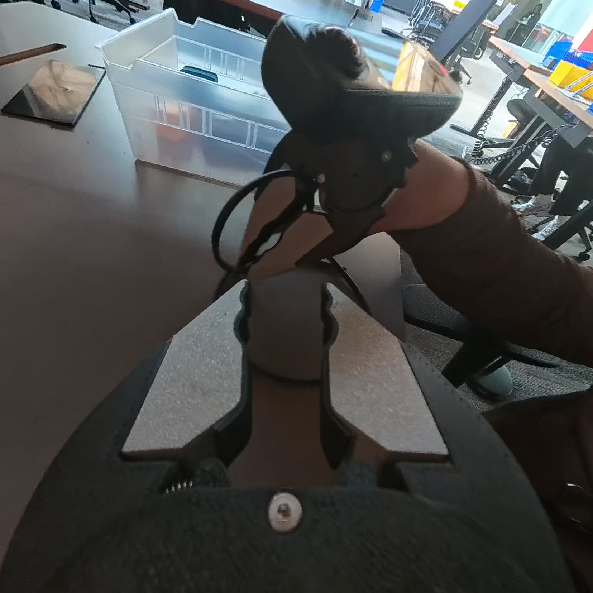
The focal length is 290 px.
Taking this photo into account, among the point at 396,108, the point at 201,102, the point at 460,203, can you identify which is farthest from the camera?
the point at 201,102

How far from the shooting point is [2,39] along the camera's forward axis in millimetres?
448

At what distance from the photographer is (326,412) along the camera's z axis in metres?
0.071

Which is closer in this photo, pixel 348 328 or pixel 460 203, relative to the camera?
pixel 348 328

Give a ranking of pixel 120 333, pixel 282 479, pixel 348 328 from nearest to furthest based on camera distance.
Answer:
pixel 348 328, pixel 282 479, pixel 120 333

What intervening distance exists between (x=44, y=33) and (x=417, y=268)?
715 millimetres

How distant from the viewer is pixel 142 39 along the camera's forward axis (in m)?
0.329

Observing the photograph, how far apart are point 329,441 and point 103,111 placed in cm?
50.3

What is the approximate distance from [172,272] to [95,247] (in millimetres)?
69

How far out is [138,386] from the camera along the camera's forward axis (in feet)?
0.248

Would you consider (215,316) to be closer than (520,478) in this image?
No

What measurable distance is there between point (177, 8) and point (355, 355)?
89.75 inches

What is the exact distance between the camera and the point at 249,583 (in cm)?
4.0

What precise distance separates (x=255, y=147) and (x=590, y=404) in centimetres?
42.8

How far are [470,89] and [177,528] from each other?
20.023 ft

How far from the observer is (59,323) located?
0.200 metres

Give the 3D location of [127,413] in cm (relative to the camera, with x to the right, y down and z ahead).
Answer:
(-4.2, 2.9, 6.8)

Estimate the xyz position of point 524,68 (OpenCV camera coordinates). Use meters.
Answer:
(1.726, -1.714, 2.350)

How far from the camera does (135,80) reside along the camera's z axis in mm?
276

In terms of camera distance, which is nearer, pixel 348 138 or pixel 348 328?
pixel 348 328

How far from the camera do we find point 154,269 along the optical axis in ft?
0.824

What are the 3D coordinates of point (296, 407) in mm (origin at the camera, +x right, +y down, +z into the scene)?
(0, 82, 206)

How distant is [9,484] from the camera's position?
140 millimetres
